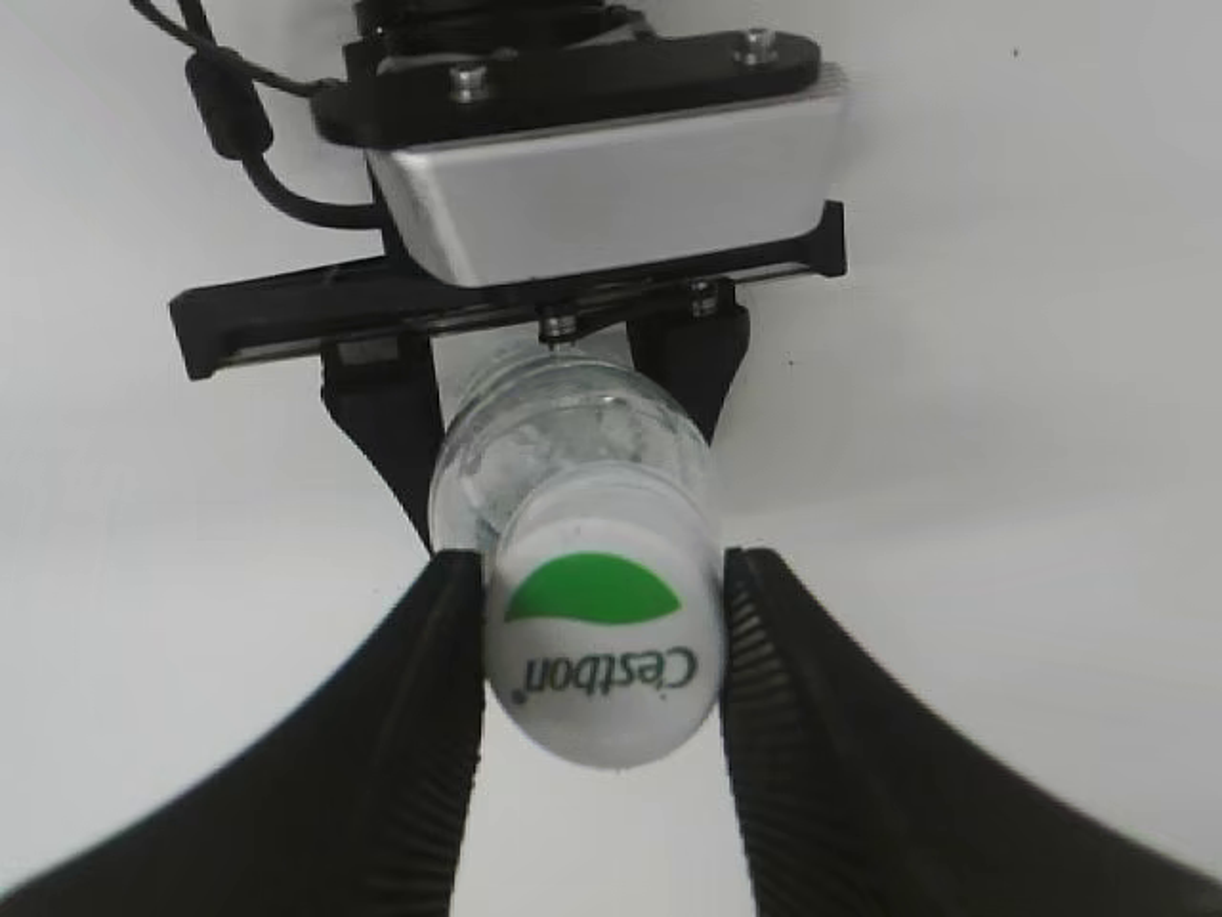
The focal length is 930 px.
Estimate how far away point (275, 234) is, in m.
0.273
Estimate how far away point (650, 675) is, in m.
0.102
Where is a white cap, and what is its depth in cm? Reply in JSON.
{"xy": [604, 654], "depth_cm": 10.3}
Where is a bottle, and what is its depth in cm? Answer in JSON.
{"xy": [554, 415], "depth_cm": 16.5}
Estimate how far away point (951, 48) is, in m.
0.287
